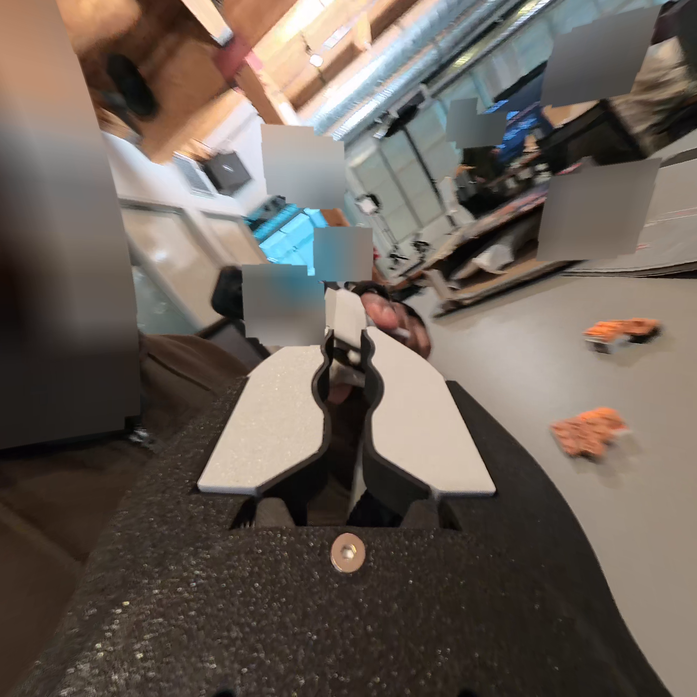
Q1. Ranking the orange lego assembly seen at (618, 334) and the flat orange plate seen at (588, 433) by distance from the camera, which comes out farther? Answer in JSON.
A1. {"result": "orange lego assembly"}

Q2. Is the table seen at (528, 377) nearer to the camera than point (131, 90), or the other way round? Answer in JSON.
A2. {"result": "table seen at (528, 377)"}

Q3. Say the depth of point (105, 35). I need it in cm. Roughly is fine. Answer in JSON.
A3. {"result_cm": 224}

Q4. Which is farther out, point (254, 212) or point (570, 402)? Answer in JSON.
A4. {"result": "point (254, 212)"}

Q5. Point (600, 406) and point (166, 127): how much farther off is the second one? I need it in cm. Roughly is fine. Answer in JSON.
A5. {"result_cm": 262}

